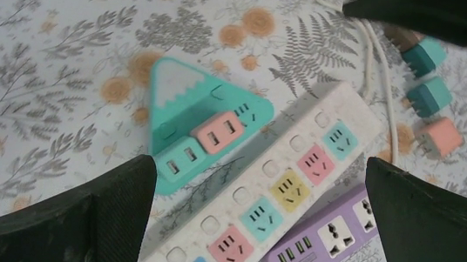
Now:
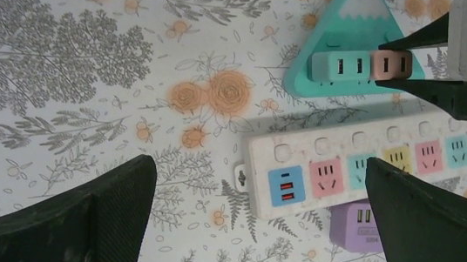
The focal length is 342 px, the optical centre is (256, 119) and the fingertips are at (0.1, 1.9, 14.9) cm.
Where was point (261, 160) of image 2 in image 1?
out of view
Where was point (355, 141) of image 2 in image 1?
[237, 200]
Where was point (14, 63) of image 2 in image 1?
out of view
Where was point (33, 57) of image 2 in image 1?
out of view
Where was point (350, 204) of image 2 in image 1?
[268, 254]
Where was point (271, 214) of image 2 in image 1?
out of view
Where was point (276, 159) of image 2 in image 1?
out of view
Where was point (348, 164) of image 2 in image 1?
[245, 223]
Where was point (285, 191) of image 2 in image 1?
out of view
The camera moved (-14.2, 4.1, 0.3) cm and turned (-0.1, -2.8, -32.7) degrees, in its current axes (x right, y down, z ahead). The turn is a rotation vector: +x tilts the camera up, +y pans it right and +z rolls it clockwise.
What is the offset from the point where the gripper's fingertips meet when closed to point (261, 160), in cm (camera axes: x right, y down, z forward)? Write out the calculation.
In image 1: out of view, so can't triangulate
Depth: about 31.3 cm
Right of the camera = (x - centre x) * depth / focal length = (261 - 256) * 31.3 / 342 = 0.5 cm
Down from the camera = (y - centre y) * depth / focal length = (160 - 119) * 31.3 / 342 = 3.8 cm
Offset = (right, down, depth) - fingertips = (0.5, 3.8, 31.3) - (0.1, 1.9, 14.9) = (0.4, 1.9, 16.4) cm
If I closed now, would that point be between the fingertips? no
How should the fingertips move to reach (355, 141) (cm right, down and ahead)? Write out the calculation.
In image 1: (237, 200)
Lens distortion: small
Without the rotation = (237, 200) rotated by (0.1, 2.8, 32.7) degrees = (212, 181)
Disparity in x = 212 - 355 = -143 px
Pixels from centre = 212 - 256 = -44 px
Depth = (focal length * move right - pixels from centre * move ahead) / disparity = (342 * (-14.2) - (-44) * 0.3) / (-143) = (-4856.4 - (-13.2)) / (-143) = -4843.2 / (-143) = 33.9 cm
Right of the camera = (x - centre x) * depth / focal length = (355 - 256) * 33.9 / 342 = 9.8 cm
Down from the camera = (y - centre y) * depth / focal length = (141 - 119) * 33.9 / 342 = 2.2 cm
Offset = (right, down, depth) - fingertips = (9.8, 2.2, 33.9) - (0.1, 1.9, 14.9) = (9.7, 0.3, 19.0) cm
If I closed now, would that point be between the fingertips? no
